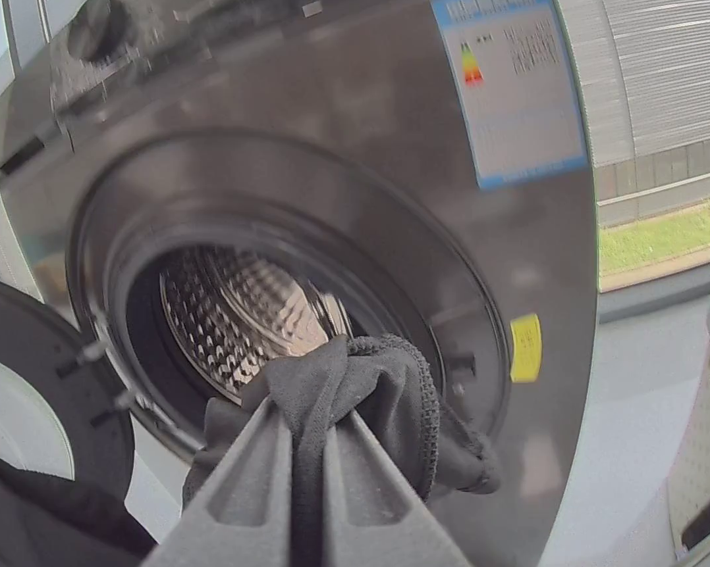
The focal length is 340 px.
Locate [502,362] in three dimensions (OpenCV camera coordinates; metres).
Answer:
(0.108, 0.060, 0.250)

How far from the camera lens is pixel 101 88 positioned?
19.0 centimetres

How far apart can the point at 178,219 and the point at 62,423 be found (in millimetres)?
305

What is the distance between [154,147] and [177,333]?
0.287m

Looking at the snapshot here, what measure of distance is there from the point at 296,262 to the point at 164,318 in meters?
0.266

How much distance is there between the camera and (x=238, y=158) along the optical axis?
0.214 metres

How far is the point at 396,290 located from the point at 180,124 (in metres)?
0.194

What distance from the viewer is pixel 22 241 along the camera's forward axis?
0.313 meters

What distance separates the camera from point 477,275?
0.725ft

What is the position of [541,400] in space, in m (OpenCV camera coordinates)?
(0.148, 0.097, 0.261)

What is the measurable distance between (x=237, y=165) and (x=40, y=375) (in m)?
0.337

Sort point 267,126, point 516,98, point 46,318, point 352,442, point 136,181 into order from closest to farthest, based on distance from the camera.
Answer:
point 352,442, point 516,98, point 267,126, point 136,181, point 46,318

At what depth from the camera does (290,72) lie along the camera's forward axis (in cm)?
17.5

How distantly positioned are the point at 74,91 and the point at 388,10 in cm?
25.7

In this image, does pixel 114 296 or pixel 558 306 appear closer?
pixel 558 306

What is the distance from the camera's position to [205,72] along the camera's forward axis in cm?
18.0

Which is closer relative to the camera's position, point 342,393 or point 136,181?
point 342,393

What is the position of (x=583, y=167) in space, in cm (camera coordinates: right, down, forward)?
(13.5, -6.1, 17.6)

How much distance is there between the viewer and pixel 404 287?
0.793 ft

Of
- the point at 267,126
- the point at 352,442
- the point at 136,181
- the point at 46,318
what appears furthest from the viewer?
the point at 46,318

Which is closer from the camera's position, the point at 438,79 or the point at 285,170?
the point at 438,79

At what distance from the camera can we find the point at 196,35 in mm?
163

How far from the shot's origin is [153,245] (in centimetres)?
26.3
